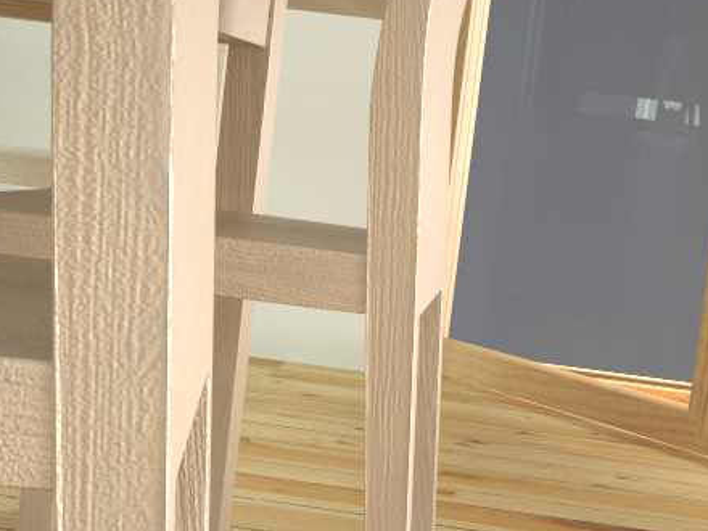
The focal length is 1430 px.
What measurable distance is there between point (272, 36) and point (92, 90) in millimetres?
1244

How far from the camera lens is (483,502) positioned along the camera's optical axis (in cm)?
219

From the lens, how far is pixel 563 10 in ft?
10.0

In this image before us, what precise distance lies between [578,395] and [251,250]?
1.85m

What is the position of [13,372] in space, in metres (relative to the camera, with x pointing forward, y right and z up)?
(0.54, -0.13, -0.04)

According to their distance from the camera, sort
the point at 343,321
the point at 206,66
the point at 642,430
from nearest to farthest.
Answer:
the point at 206,66, the point at 642,430, the point at 343,321

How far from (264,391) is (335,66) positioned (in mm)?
800

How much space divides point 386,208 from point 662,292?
1.71m

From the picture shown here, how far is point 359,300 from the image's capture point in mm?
1208

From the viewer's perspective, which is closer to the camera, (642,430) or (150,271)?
(150,271)

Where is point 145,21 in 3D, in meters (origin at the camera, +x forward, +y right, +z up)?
(0.53, -0.08, 0.09)

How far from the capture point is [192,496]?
0.88 metres

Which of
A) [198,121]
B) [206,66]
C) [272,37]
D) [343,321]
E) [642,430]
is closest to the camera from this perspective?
[198,121]

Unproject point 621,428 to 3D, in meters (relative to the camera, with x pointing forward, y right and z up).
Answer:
(2.85, 0.54, -0.33)

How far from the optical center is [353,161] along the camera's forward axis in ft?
10.7

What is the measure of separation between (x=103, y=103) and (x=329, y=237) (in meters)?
0.83

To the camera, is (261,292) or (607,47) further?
(607,47)

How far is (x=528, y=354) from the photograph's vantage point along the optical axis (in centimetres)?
309

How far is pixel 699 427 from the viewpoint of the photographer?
2.70 metres

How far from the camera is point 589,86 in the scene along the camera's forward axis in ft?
9.79

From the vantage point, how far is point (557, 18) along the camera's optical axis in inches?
121

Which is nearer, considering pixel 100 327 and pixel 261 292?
pixel 100 327

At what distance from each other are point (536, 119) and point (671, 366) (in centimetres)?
65
